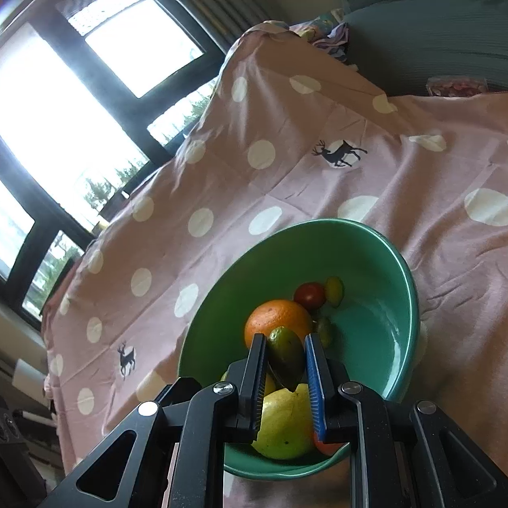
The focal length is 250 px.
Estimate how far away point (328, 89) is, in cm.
40.5
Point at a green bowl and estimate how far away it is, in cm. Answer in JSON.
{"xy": [373, 239], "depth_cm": 15.8}
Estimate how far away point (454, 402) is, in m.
0.122
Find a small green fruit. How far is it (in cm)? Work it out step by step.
Position in the image: (286, 352)
Endpoints: (283, 326), (290, 391)
Span in pixels = √((290 − 283)² + (391 − 326)²) = 65 px
Physical span ≈ 3.2 cm
Depth = focal length × physical span ÷ span in pixels = 250 × 3.2 ÷ 65 = 12.3 cm
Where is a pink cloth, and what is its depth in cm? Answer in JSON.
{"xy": [490, 263], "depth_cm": 16.6}
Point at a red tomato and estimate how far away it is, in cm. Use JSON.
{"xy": [310, 294], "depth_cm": 23.8}
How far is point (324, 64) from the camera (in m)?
0.395
